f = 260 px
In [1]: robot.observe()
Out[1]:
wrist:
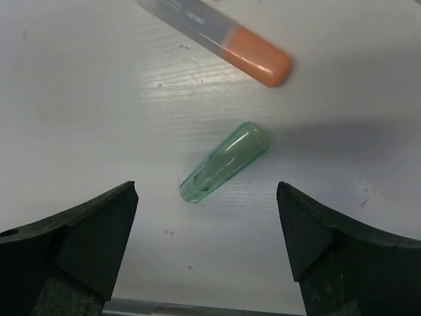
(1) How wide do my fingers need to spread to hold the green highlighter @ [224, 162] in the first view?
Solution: 2.5 centimeters
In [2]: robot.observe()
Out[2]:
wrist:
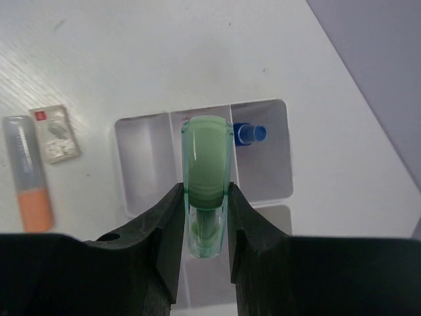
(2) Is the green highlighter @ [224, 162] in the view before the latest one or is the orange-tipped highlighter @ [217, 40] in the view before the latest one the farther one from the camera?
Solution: the green highlighter
